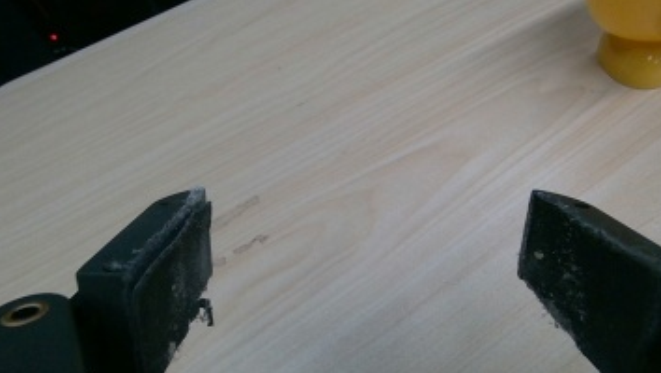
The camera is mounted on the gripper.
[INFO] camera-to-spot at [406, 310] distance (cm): 17.0
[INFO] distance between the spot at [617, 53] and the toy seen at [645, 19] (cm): 3.4
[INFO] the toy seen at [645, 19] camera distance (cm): 18.4
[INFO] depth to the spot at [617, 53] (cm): 21.6
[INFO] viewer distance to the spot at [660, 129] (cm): 20.0
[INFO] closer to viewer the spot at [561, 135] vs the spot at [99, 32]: spot at [561, 135]
